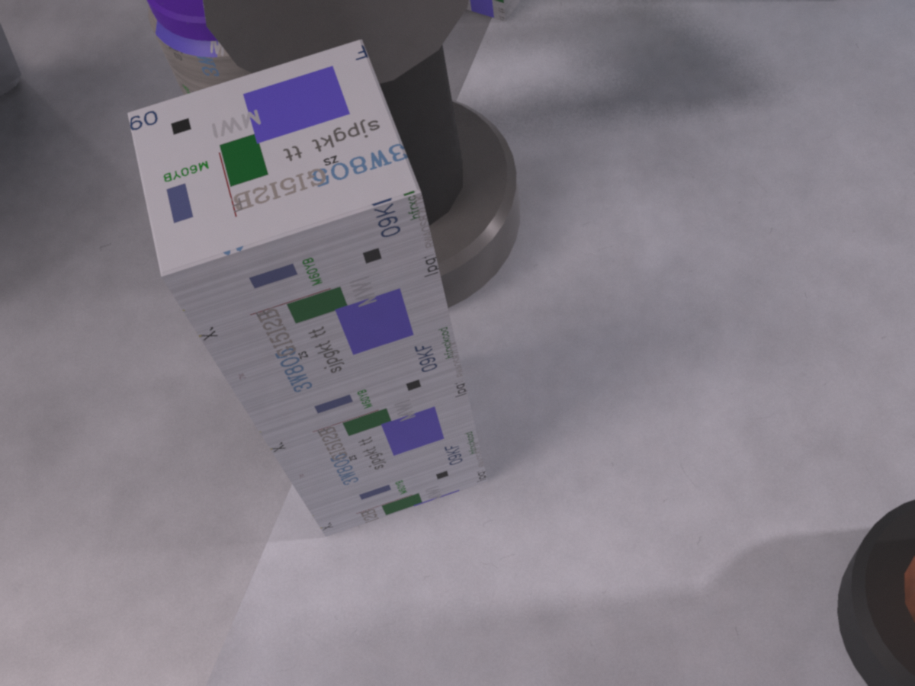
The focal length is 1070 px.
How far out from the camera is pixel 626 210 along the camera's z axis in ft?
1.722

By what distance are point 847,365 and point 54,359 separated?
0.370m

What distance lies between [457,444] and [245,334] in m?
0.129

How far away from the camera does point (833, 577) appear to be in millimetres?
424

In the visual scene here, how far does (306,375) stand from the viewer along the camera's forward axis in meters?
0.347

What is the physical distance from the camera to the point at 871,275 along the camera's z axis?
19.32 inches

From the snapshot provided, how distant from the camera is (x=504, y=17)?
0.597m

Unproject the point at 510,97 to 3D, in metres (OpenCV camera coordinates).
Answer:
(0.028, -0.131, 0.571)

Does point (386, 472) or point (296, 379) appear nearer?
point (296, 379)

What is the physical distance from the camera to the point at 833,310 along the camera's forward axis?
48.4 cm

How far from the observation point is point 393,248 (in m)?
0.307

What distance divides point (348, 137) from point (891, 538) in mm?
248

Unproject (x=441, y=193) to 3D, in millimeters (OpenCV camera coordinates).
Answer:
(-7, -67, 480)

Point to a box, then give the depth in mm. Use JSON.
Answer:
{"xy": [314, 280], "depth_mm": 307}

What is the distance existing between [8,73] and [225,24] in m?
0.309

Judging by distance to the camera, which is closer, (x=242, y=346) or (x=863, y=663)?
(x=242, y=346)

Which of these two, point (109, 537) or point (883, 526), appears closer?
point (883, 526)

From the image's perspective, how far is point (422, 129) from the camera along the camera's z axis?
0.441m
